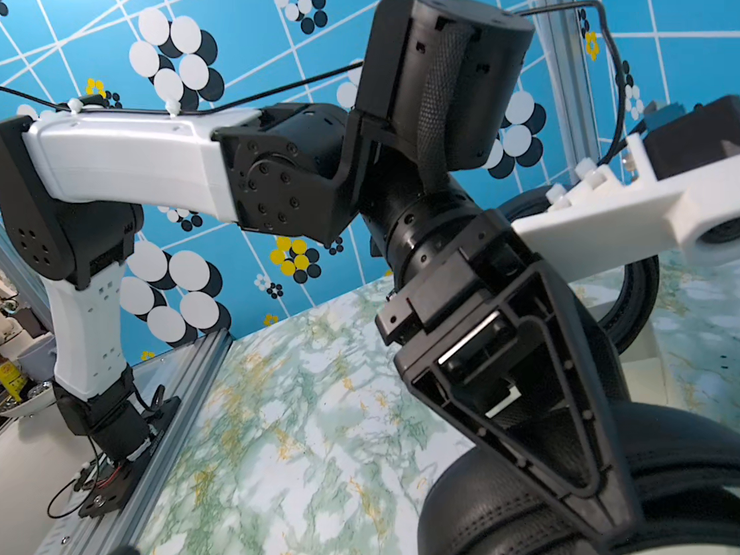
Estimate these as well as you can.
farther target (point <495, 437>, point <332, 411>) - point <332, 411>
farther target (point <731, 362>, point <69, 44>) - point <69, 44>
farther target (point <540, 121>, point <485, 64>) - point <540, 121>
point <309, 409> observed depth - 20.0 in
